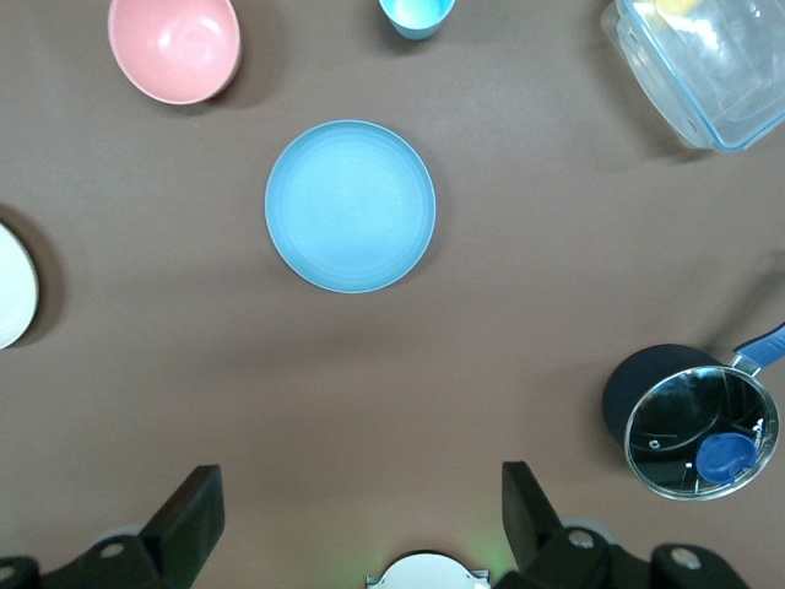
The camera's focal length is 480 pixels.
fingertips to the blue plate located at (350, 203), forward component along the gripper's pointing direction only?
=> 42.5 cm.
The blue plate located at (350, 203) sideways from the fingers: how far?
=> 4.0 cm to the left.
Which vertical way does the arm shift, in its camera's picture, to aim straight at the blue plate located at (350, 203)?
=> Up.
